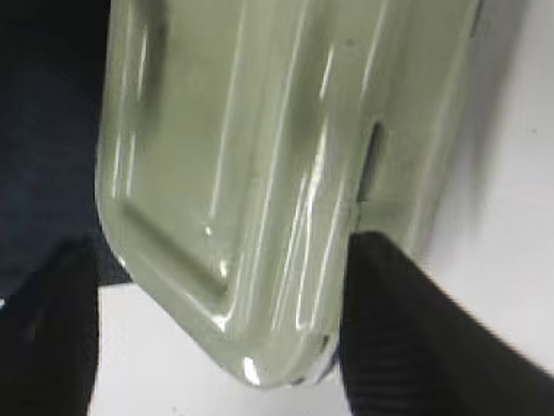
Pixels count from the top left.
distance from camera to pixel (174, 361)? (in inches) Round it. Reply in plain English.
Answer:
From where the picture was taken, pixel (174, 361) is about 14 in away.
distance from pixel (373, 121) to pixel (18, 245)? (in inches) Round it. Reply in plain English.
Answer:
The direct distance between pixel (373, 121) and pixel (18, 245) works out to 7 in.
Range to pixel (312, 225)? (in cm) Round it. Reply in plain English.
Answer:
From where the picture was taken, pixel (312, 225) is about 17 cm away.
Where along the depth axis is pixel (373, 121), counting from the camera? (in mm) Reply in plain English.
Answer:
Pixel (373, 121) lies at roughly 155 mm from the camera.
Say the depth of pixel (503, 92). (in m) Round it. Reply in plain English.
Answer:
Pixel (503, 92) is at a depth of 0.20 m.
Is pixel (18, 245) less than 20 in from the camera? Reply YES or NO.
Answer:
YES
